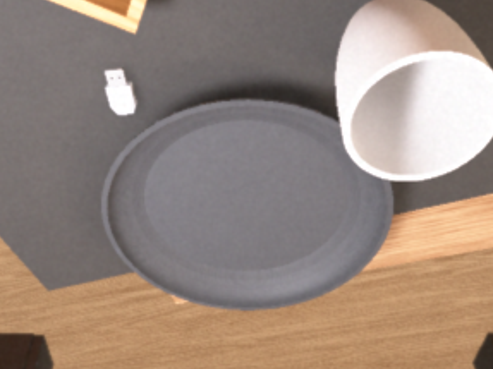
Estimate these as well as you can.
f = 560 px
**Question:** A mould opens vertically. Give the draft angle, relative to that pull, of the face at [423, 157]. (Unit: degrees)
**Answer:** about 1 degree

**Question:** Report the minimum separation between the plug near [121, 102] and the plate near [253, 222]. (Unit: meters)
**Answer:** about 0.02 meters

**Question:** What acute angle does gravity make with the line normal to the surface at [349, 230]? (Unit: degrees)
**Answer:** about 27 degrees

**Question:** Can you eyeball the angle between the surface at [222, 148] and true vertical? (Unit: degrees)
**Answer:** about 90 degrees

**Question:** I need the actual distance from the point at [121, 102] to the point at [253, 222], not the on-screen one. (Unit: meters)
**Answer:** about 0.15 meters

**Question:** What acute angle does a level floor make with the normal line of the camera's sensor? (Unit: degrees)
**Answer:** about 49 degrees

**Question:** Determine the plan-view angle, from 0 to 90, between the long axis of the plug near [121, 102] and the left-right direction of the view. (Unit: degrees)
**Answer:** about 85 degrees

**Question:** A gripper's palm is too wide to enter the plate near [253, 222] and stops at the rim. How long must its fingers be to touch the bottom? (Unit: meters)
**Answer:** about 0.02 meters

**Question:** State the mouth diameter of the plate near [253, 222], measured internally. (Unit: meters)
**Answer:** about 0.21 meters

